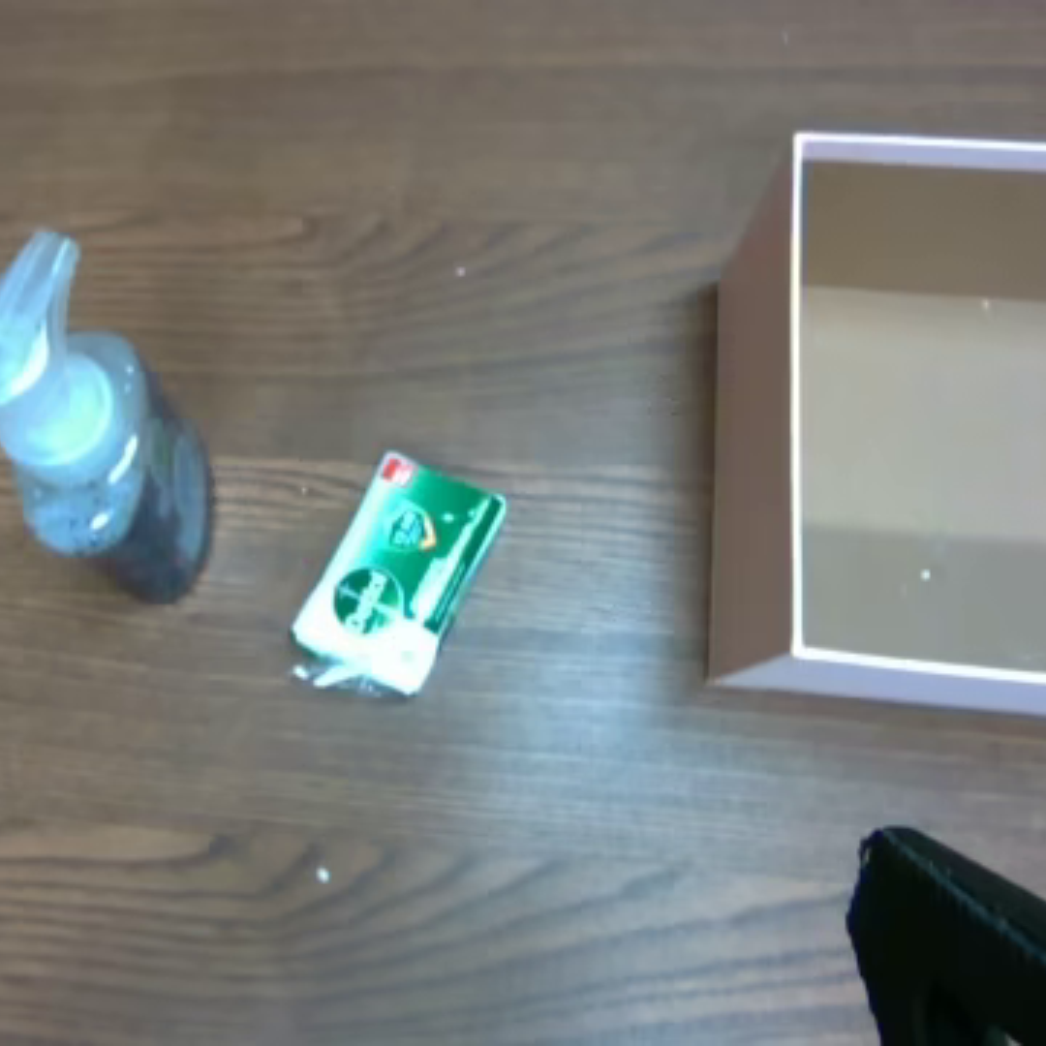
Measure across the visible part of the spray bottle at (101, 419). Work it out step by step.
True size: about 5.9 cm
Endpoints: (16, 475), (157, 384)
Apparent size = sqrt((157 - 16)^2 + (475 - 384)^2) = 168 px
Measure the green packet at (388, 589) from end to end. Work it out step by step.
True size: about 9.4 cm
Endpoints: (344, 682), (446, 473)
Apparent size = sqrt((446 - 344)^2 + (682 - 473)^2) = 233 px
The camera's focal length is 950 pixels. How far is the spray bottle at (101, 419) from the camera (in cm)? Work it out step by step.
Distance from the camera = focal length * true size / apparent size = 950 * 5.9 / 168 = 33.4 cm
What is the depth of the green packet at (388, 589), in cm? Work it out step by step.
Distance from the camera = focal length * true size / apparent size = 950 * 9.4 / 233 = 38.3 cm
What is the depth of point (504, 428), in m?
0.419
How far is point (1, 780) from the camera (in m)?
0.394
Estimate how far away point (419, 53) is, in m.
0.474
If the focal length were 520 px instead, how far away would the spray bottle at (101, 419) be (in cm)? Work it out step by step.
Distance from the camera = focal length * true size / apparent size = 520 * 5.9 / 168 = 18.3 cm
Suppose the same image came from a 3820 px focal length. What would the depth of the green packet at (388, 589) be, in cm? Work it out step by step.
Distance from the camera = focal length * true size / apparent size = 3820 * 9.4 / 233 = 154.1 cm
